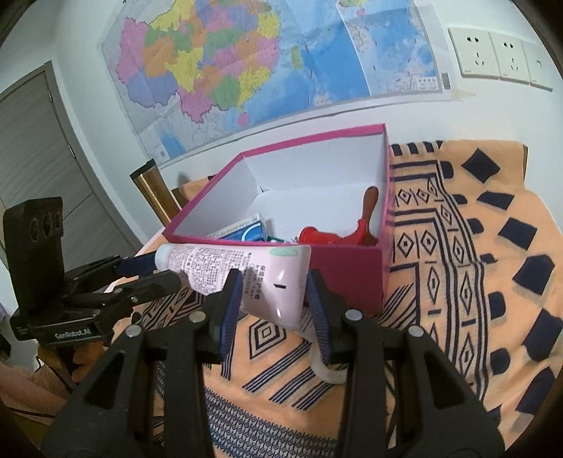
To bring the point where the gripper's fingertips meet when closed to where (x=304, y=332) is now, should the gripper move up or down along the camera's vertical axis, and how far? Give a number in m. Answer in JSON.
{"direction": "down", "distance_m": 0.077}

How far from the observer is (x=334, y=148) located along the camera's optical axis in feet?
1.101

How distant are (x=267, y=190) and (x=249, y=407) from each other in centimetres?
40.6

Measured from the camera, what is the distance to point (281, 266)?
0.126m

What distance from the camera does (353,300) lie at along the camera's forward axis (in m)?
0.183

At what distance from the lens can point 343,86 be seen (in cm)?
30.4

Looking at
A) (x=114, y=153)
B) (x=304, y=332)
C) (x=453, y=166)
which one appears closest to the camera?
(x=304, y=332)

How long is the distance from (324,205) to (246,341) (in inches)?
9.61

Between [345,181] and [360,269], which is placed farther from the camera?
[345,181]

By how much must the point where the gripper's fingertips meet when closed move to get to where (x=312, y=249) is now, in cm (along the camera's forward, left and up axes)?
(2.6, -2.8, 1.6)

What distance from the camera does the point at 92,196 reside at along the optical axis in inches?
41.32

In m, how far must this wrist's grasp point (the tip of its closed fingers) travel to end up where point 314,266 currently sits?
0.052

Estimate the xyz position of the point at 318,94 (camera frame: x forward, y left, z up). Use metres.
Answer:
(0.334, -0.082, 0.227)

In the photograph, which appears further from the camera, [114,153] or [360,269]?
[114,153]

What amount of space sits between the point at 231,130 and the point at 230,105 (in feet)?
0.207

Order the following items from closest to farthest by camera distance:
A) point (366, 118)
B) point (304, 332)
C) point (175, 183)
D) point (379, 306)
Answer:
point (379, 306)
point (304, 332)
point (366, 118)
point (175, 183)

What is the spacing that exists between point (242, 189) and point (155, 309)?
29.1 centimetres

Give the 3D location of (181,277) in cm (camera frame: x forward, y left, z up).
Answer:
(16.2, 7.5, -4.6)

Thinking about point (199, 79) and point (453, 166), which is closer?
point (453, 166)

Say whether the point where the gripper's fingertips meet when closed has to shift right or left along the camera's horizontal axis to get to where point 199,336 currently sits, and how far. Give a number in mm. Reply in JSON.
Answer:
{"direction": "left", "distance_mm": 28}

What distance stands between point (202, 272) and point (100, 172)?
1475 millimetres

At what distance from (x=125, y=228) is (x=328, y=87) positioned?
149.2 cm

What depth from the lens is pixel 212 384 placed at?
0.596 feet

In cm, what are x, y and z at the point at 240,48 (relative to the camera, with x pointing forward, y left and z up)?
(32.4, 6.3, 34.0)

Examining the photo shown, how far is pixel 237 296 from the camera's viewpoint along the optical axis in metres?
0.099

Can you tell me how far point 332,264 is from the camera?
6.24 inches

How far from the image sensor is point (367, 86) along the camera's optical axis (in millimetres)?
283
